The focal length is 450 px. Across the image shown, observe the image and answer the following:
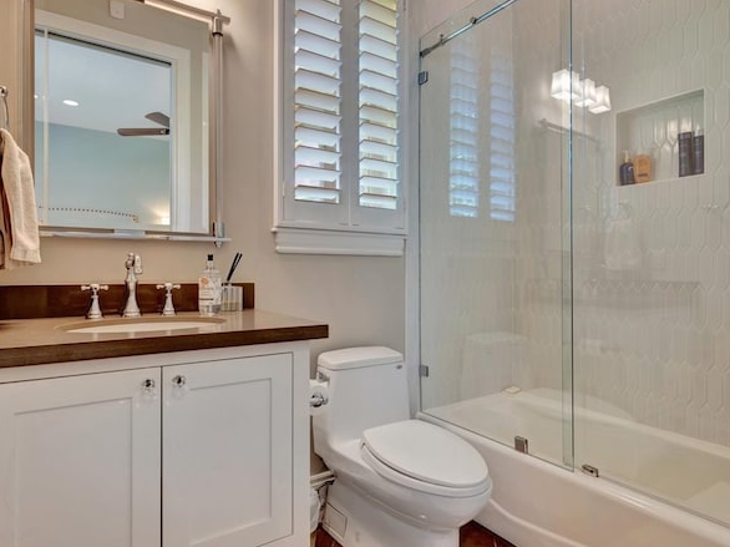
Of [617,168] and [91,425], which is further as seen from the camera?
[617,168]

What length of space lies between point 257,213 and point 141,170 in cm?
44

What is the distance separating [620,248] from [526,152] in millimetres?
627

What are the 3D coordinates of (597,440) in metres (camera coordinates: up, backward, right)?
(-0.68, -1.85, 0.94)

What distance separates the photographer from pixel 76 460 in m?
0.92

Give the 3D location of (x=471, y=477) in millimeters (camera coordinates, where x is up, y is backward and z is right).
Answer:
(-614, -1358, 319)

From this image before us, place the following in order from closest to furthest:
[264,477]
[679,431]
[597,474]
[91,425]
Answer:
[91,425] → [264,477] → [597,474] → [679,431]

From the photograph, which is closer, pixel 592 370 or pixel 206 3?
pixel 206 3

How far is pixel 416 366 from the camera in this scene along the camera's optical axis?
7.42 feet

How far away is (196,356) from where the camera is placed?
1056 millimetres

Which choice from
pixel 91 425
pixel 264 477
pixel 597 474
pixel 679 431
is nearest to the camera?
pixel 91 425

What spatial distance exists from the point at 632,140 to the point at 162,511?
7.57ft

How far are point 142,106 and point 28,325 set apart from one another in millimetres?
800

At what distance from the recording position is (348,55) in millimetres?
1937

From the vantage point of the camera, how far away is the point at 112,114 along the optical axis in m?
1.45

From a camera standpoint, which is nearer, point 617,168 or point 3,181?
point 3,181

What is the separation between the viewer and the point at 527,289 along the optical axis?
2236mm

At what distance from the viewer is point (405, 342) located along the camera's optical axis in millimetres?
2204

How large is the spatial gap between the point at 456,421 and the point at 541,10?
195 centimetres

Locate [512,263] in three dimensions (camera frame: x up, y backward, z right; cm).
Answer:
(5, -224, 73)

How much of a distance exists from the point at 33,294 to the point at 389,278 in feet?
4.53

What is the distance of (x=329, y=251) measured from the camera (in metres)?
1.91

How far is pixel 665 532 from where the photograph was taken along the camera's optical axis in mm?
1329
